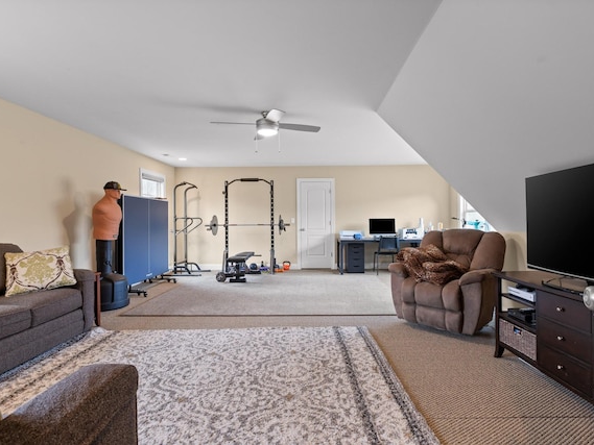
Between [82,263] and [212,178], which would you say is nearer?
[82,263]

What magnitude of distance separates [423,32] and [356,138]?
2816 millimetres

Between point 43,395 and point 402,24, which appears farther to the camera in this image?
point 402,24

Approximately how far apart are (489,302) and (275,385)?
214 cm

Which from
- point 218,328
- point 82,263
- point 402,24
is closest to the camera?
point 402,24

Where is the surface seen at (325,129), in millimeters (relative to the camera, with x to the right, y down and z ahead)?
(378, -1244, 4486)

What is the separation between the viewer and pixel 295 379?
7.59 ft

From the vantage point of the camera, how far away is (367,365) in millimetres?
2530

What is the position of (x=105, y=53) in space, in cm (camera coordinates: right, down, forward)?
(-138, -122, 242)

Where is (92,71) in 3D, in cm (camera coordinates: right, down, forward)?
(-166, -123, 271)

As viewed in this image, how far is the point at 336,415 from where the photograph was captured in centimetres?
191

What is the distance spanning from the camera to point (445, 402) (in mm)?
2055

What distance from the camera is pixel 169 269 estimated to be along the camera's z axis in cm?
698

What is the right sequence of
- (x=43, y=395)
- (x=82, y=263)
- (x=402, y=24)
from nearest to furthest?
1. (x=43, y=395)
2. (x=402, y=24)
3. (x=82, y=263)

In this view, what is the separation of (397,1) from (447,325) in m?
2.70

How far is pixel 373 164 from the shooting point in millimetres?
7297

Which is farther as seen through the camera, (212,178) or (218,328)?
(212,178)

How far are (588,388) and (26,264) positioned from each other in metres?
4.20

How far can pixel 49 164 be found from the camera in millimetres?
3934

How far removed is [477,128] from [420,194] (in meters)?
5.00

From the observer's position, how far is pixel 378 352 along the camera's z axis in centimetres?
275

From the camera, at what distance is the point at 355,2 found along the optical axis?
186cm

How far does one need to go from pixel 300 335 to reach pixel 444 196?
5529 millimetres
